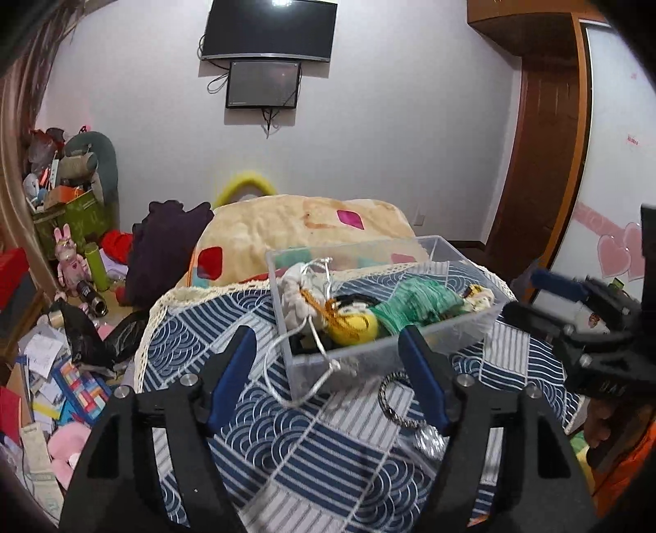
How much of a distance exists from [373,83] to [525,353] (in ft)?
5.222

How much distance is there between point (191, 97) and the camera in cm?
103.3

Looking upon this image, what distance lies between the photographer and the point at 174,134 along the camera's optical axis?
3.666ft

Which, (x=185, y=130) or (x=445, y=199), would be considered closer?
(x=185, y=130)

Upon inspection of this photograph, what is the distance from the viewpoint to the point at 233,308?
31.3cm

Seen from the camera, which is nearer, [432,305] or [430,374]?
[430,374]

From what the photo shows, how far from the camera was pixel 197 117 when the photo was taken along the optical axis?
3.639 ft

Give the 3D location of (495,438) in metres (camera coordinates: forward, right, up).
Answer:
(0.166, 0.168, -0.175)

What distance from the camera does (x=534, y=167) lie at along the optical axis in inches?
56.23

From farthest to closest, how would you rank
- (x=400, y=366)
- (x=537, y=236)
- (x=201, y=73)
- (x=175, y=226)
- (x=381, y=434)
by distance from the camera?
(x=537, y=236) > (x=201, y=73) > (x=175, y=226) > (x=400, y=366) > (x=381, y=434)

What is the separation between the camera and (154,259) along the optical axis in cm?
56.2

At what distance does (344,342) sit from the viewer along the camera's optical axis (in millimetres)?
213

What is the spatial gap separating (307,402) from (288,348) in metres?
0.076

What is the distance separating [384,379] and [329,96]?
1.499m

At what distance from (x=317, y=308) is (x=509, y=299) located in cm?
21.9

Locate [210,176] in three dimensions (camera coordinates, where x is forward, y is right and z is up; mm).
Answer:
(1323, -706, 528)

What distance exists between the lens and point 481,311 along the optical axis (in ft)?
0.732
